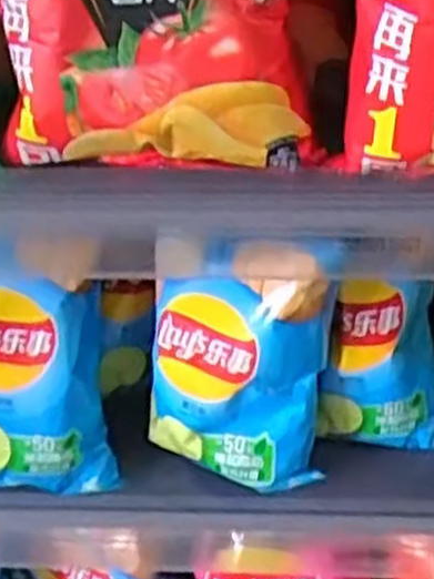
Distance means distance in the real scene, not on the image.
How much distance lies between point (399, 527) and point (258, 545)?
0.089 metres

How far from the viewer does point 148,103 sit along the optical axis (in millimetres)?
378

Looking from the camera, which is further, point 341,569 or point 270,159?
point 341,569

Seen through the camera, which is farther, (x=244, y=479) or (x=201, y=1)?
(x=244, y=479)

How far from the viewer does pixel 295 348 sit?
19.53 inches

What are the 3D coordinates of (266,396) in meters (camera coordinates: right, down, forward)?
(0.029, 0.062, 0.515)

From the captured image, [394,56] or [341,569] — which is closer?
[394,56]

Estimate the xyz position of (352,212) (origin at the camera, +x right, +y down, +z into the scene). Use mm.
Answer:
(64, -36, 416)

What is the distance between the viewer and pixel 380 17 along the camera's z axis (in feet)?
1.159

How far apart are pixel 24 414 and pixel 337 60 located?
0.885ft

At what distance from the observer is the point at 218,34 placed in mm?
362

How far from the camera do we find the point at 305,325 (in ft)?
1.598

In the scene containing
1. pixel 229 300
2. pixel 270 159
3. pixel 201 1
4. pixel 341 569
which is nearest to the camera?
pixel 201 1

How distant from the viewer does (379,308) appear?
516mm

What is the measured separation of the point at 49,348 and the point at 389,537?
235 mm

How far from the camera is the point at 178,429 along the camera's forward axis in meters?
0.536

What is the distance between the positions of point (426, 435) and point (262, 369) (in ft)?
0.459

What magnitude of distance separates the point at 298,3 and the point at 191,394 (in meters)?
0.226

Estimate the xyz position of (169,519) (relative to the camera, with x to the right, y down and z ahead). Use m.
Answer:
(-0.029, 0.144, 0.566)

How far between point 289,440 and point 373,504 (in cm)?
7.0

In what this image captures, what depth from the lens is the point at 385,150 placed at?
0.391 m

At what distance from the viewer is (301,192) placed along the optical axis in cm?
41.6

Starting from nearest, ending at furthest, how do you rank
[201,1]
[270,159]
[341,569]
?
[201,1] < [270,159] < [341,569]
